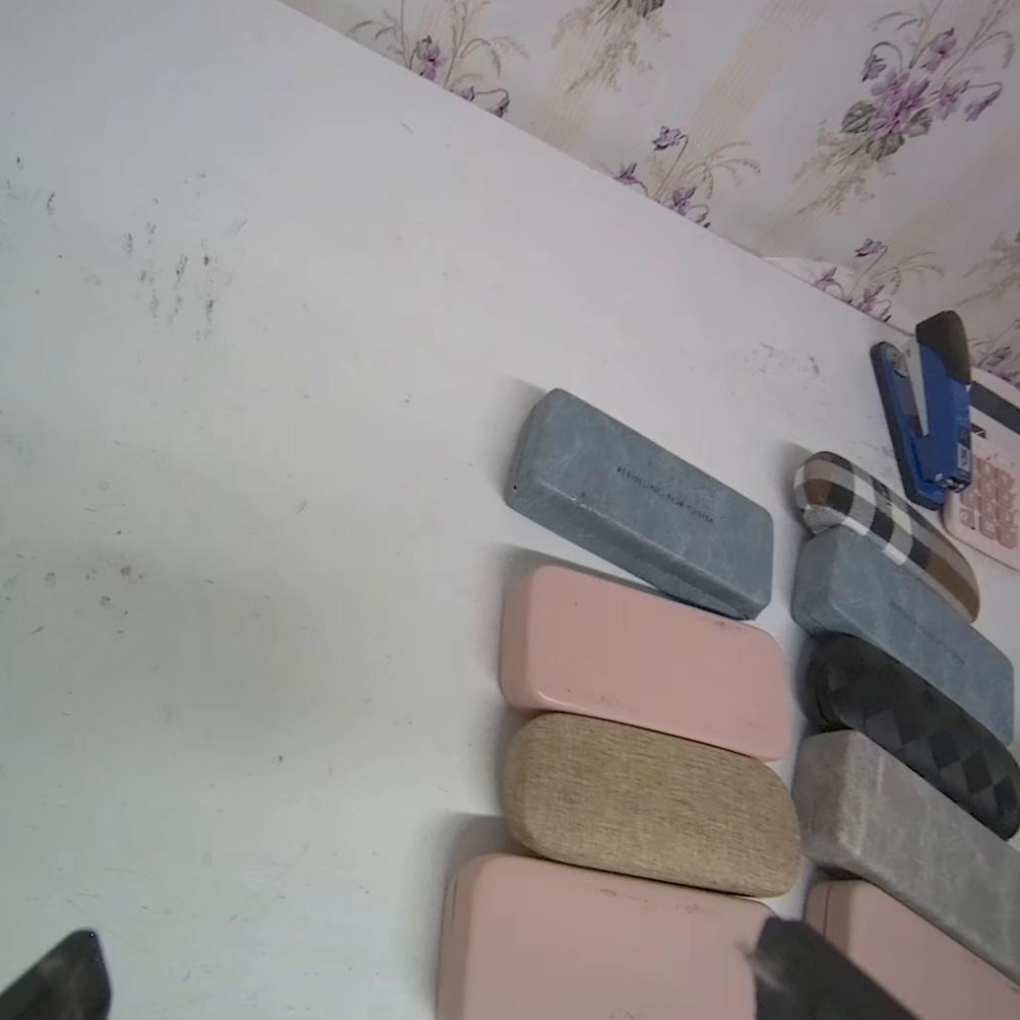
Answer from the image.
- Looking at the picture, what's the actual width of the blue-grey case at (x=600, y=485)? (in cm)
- Around 7.3 centimeters.
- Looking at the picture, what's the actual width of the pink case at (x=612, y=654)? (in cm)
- Around 6.6 centimeters.
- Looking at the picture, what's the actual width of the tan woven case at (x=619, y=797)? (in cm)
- Around 6.3 centimeters.
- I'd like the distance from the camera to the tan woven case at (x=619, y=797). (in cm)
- Around 29.7 centimeters.
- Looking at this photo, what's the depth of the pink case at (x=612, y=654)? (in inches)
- Around 12.9 inches.
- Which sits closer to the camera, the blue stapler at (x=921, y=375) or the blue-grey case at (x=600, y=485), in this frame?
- The blue-grey case.
